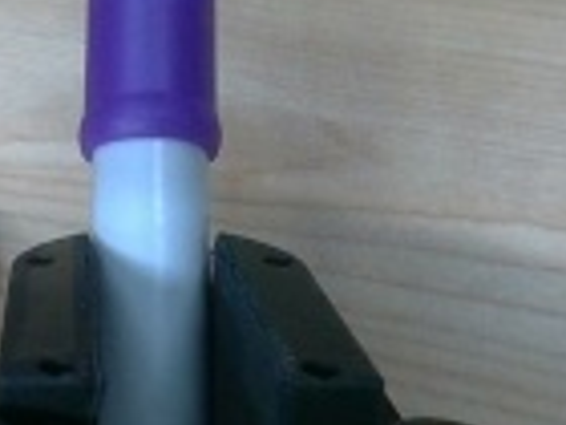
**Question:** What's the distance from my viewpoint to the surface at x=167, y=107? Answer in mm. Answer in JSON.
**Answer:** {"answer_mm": 103}

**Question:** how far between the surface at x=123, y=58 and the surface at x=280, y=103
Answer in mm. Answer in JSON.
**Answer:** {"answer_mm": 62}

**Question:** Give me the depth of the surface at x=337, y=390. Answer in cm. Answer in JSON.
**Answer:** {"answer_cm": 7.6}

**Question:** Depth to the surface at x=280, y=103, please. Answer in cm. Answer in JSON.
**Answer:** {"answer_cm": 16.4}

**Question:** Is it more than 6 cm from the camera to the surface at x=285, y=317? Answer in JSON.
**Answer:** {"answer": true}

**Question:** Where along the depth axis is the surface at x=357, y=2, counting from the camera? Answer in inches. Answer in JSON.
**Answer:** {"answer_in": 6.7}

